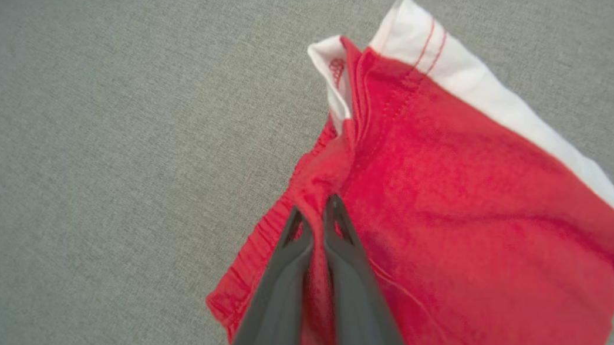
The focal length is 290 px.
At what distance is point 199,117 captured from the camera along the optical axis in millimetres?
191

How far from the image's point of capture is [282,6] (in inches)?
8.20

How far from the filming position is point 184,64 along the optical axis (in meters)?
0.203

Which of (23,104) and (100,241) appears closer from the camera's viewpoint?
(100,241)

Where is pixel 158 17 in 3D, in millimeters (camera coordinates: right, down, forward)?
(-112, -117, 217)

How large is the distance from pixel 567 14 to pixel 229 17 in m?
0.237

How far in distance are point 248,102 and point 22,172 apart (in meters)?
0.174

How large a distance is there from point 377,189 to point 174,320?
140 millimetres

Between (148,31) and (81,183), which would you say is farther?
(148,31)

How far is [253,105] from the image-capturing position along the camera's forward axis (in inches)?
7.43

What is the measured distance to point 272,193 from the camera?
0.173 metres

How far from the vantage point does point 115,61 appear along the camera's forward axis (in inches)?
8.30

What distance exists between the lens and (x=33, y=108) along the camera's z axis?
212mm

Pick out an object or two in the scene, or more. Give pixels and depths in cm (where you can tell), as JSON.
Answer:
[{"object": "garment", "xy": [459, 233]}, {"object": "white hem band", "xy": [489, 87]}, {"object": "gathered waistband", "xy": [257, 247]}, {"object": "grey cushion", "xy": [78, 145], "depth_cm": 19.9}]

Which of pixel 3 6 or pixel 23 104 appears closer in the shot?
pixel 23 104

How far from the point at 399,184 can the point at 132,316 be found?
175 millimetres

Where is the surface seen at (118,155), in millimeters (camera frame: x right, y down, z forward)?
(-126, -12, 192)

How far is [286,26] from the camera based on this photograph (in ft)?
0.664
